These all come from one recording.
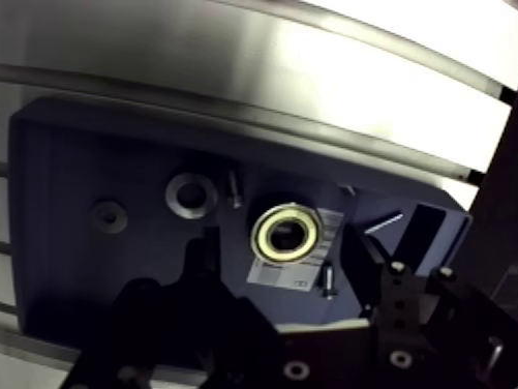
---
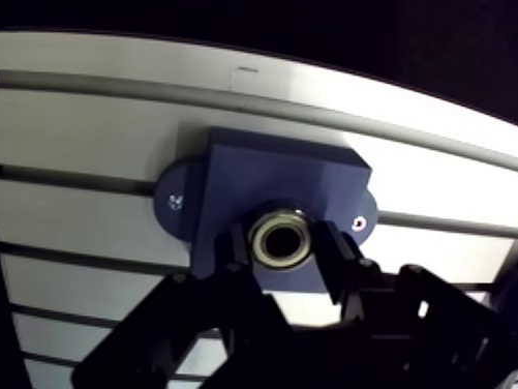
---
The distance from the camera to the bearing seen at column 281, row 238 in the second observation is 18.0 cm.
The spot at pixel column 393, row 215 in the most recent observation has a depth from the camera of 23.2 cm.
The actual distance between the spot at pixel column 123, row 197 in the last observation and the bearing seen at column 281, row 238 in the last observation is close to 8.3 cm.
